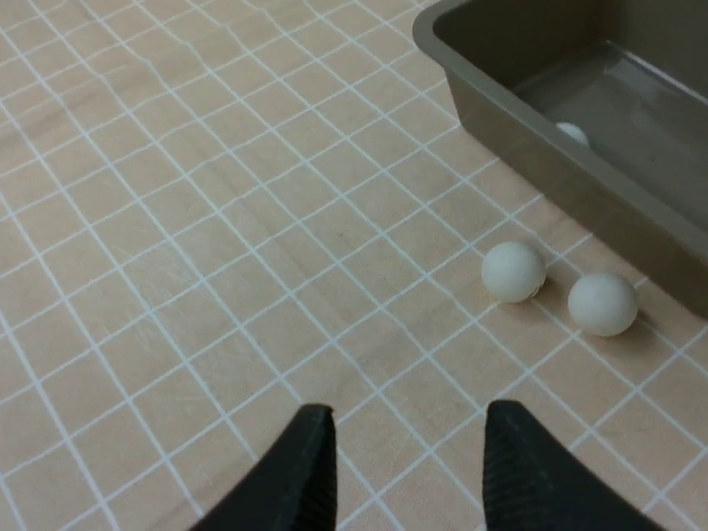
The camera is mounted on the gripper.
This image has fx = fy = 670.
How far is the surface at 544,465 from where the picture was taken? roughly 3.5 in
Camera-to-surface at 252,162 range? roughly 20.9 in
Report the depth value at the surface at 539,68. roughly 22.0 in
